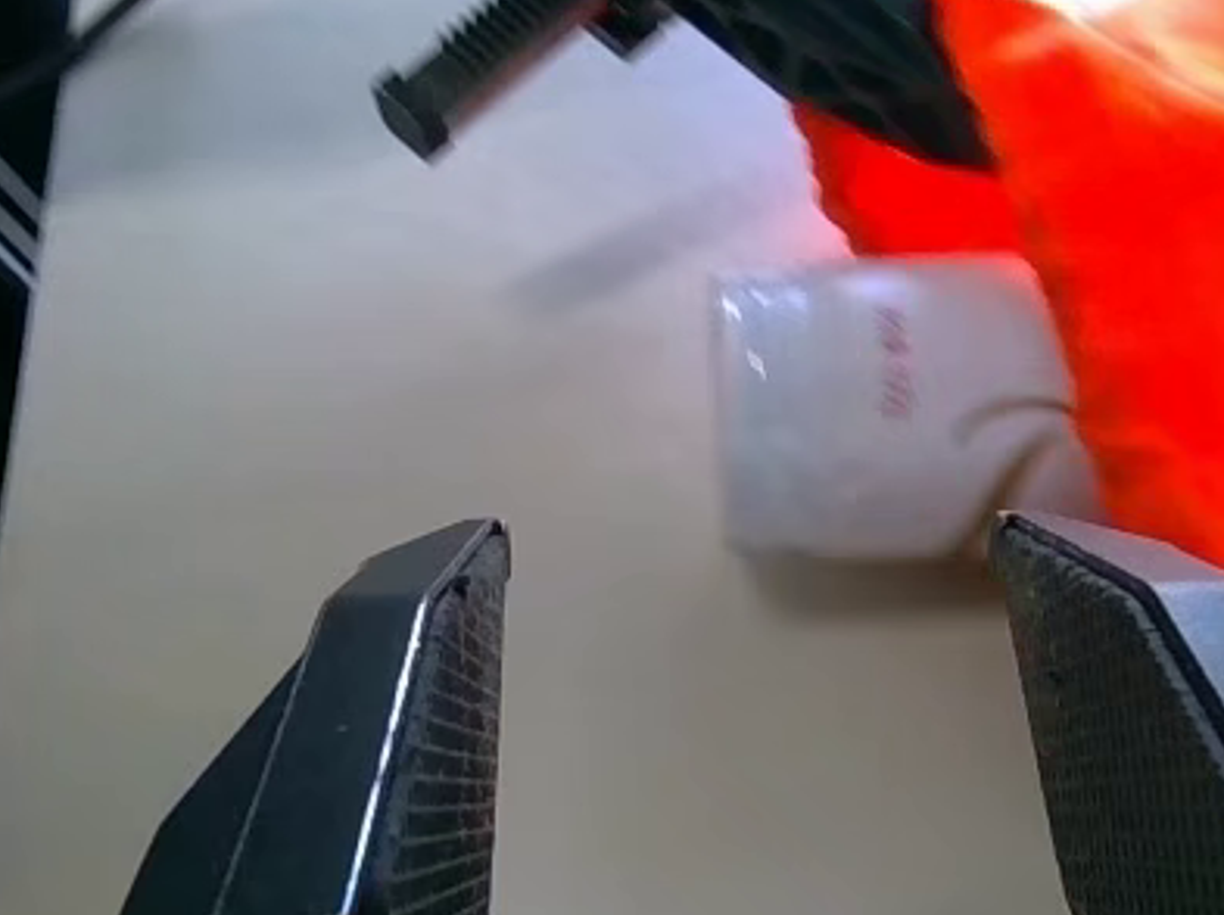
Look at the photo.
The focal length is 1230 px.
Input: need width of the cap
Measure in meters. Return JSON.
Output: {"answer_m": 0.049}
